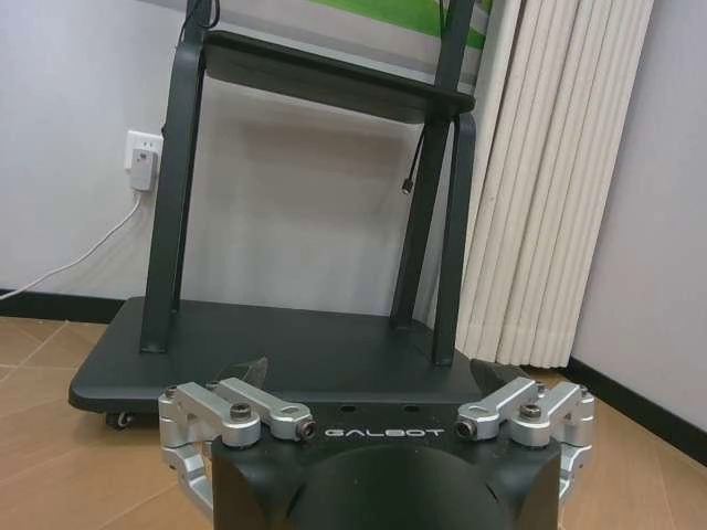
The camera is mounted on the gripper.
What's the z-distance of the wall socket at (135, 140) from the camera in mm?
913
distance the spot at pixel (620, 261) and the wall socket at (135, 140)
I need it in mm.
1146
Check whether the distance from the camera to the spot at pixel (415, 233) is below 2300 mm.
Yep.
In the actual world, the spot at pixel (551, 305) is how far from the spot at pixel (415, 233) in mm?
399
